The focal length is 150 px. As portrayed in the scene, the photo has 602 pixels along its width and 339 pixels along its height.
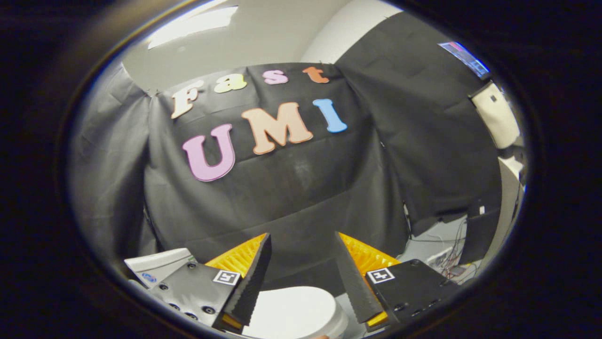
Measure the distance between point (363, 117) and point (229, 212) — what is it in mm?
1125

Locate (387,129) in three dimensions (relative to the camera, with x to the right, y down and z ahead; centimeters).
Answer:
(60.4, -39.2, 97.5)

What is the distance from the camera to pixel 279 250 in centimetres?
65.4

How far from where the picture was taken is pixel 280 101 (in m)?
0.823

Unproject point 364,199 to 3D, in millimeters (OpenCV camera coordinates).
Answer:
(347, 164, 854)

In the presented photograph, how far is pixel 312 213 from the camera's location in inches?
29.72

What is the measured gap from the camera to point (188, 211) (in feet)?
1.908

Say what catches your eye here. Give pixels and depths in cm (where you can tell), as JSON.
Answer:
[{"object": "white rounded toilet lid", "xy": [296, 310]}, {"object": "black cloth wall", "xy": [291, 197], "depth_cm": 74.4}]

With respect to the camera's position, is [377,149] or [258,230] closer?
[258,230]

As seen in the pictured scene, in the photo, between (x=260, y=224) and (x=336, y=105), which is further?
(x=336, y=105)

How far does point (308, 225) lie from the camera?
730mm

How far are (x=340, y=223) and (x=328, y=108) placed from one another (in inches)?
32.15

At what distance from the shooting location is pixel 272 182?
2.400 ft

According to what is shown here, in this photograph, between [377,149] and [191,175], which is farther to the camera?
[377,149]

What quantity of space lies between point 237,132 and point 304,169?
41.6 cm

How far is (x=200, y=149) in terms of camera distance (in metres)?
0.656

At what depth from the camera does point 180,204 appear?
575mm

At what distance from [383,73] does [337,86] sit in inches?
16.61
